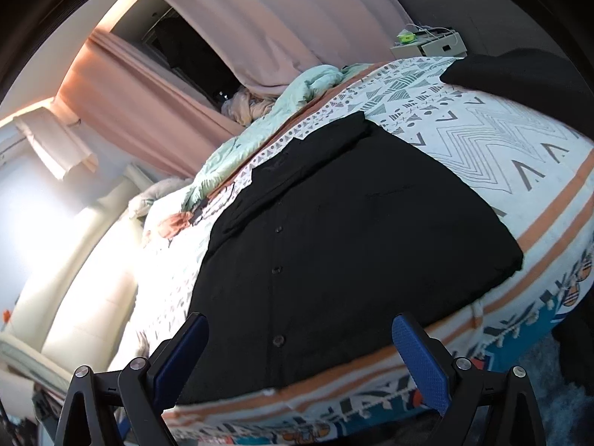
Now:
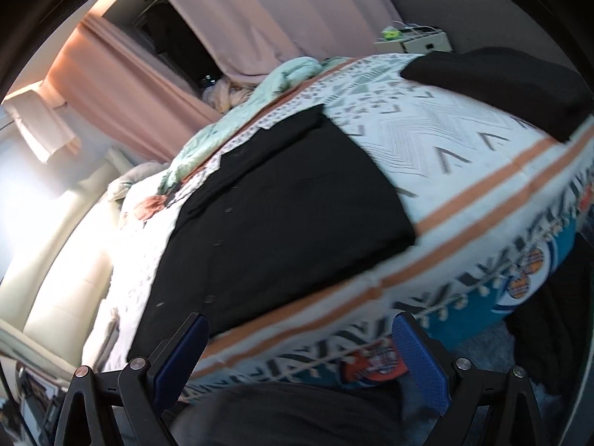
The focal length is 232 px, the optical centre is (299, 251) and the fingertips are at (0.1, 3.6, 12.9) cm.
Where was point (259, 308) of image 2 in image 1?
[354, 353]
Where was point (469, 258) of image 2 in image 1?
[551, 277]
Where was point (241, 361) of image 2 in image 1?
[315, 405]
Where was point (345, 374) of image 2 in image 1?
[413, 401]
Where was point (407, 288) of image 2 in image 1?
[501, 313]
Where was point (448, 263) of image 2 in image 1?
[536, 283]
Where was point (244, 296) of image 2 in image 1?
[329, 338]
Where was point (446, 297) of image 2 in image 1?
[526, 316]
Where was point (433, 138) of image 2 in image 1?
[504, 150]
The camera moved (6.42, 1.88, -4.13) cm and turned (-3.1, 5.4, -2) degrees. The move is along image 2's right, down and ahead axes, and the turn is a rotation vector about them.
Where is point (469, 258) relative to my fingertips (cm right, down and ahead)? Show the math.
Same point in image 1: (551, 277)
Lens distortion: too large to triangulate
Estimated depth ≈ 18.3 cm
Right of the camera ≈ 16.8 cm
Down from the camera ≈ 0.8 cm
From the fingertips = (right, down, depth) - fingertips = (16.8, 0.8, 18.3) - (0.1, 3.6, 12.9) = (16.7, -2.8, 5.4) cm
If I closed now, would that point be between the fingertips? no
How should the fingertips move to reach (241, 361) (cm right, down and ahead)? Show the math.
Same point in image 1: (315, 405)
Lens distortion: too large to triangulate
Estimated depth ≈ 25.7 cm
Right of the camera ≈ -7.1 cm
Down from the camera ≈ 13.6 cm
From the fingertips = (right, down, depth) - fingertips = (-7.1, 13.6, 25.7) - (0.1, 3.6, 12.9) = (-7.2, 10.0, 12.8) cm
If I closed now, would that point be between the fingertips? no
